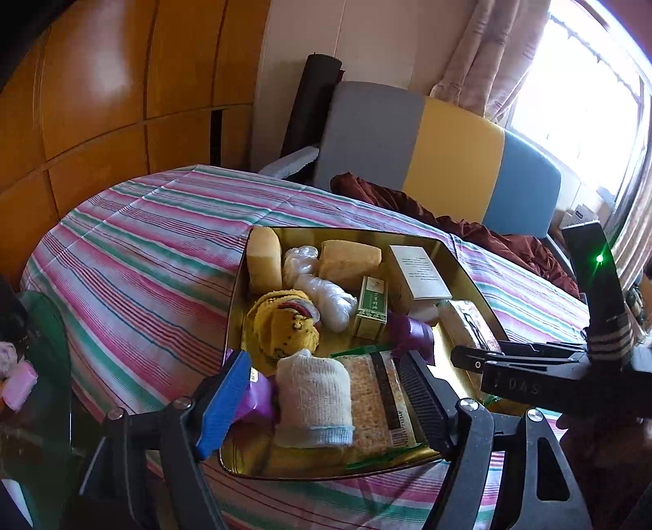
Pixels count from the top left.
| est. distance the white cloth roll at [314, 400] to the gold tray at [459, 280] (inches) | 10.0 |
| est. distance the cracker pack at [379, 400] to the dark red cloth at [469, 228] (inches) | 19.6 |
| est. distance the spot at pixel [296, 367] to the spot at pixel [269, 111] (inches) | 56.5 |
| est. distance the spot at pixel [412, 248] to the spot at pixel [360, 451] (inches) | 9.9 |
